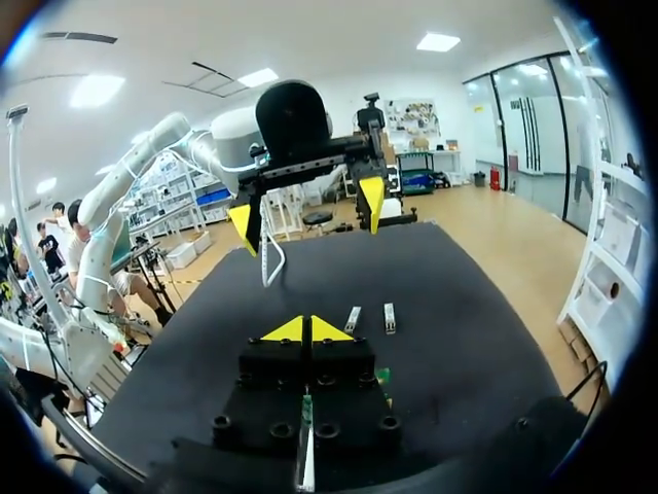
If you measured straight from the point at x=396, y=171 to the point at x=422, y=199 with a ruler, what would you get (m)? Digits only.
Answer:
0.60
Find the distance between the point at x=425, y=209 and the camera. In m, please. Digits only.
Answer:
2.70
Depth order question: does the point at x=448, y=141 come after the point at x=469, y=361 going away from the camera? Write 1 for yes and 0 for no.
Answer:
1
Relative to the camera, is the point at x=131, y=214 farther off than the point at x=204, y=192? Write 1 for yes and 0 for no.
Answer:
0
